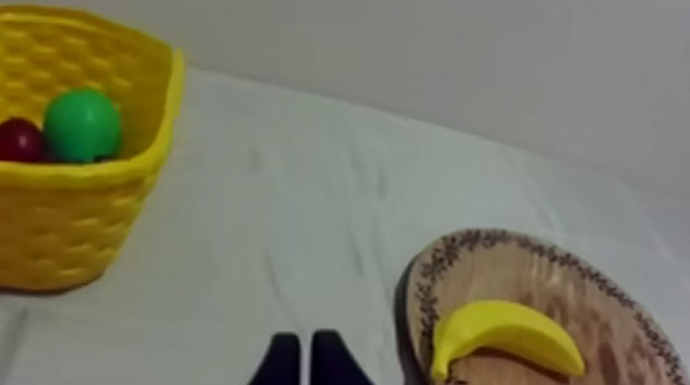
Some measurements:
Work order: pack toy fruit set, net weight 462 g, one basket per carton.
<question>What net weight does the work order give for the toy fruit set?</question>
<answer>462 g</answer>
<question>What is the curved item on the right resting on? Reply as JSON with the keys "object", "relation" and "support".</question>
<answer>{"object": "yellow banana", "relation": "on", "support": "round wooden board"}</answer>
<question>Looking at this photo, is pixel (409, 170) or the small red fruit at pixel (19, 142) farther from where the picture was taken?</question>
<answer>Pixel (409, 170).</answer>
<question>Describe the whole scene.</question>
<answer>A yellow basket holding a round green item and a dark red one stands at the left of a pale surface. At the lower right, a yellow banana lies on a round wooden board with a dark patterned rim. The dark tips of a gripper show at the bottom edge, and a plain light wall is behind.</answer>
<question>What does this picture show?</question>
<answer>It shows a pale surface with a yellow basket of round items on the left and a banana on a round wooden board on the right, seen from above a gripper's dark tips.</answer>
